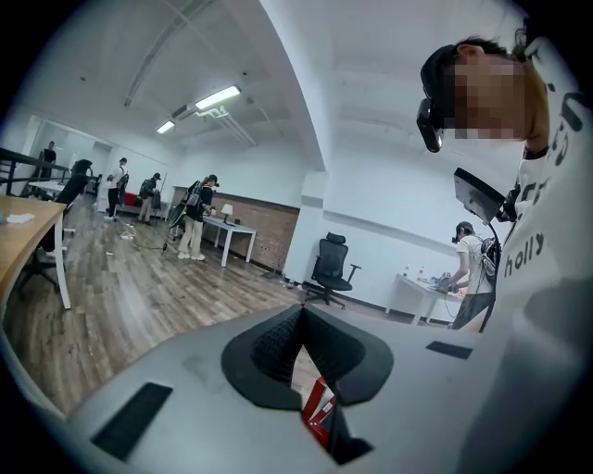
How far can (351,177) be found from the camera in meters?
2.332

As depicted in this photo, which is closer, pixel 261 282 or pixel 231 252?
pixel 261 282

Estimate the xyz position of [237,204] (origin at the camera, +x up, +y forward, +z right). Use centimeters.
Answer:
(80.9, 321.7, -153.0)

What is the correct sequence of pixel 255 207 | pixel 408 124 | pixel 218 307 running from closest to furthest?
pixel 218 307, pixel 408 124, pixel 255 207

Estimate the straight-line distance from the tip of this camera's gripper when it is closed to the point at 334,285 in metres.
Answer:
1.805

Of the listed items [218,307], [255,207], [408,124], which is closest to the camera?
[218,307]

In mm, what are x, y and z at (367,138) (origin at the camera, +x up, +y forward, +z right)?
(1931, 2252, 1307)

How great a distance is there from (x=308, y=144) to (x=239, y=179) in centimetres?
213.4

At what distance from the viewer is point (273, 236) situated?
288.6 cm

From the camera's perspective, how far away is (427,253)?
78.65 inches

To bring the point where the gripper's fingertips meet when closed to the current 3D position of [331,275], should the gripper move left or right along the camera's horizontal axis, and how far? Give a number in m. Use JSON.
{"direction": "right", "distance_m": 0.505}

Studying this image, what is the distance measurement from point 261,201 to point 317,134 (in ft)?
6.254

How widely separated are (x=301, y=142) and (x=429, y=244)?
3.249 m

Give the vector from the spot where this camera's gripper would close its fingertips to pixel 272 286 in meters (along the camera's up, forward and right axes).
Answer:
(-0.758, 2.092, -0.456)

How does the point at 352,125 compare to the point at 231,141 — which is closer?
the point at 352,125

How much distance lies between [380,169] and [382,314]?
2.567 metres

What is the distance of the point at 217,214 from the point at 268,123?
2.569m

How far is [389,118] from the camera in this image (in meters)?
1.727

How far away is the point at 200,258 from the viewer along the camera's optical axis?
7.294 ft

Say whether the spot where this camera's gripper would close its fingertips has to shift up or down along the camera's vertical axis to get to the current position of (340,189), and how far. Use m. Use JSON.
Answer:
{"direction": "up", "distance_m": 0.911}

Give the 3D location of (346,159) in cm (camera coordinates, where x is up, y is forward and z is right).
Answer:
(145.6, 236.9, 85.8)

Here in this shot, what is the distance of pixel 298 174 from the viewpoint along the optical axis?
2.678 meters

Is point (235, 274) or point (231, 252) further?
point (231, 252)

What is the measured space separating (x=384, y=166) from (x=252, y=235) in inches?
116.82

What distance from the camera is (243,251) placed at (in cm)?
307.5

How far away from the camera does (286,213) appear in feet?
9.285

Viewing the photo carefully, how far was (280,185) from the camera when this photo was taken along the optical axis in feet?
9.127
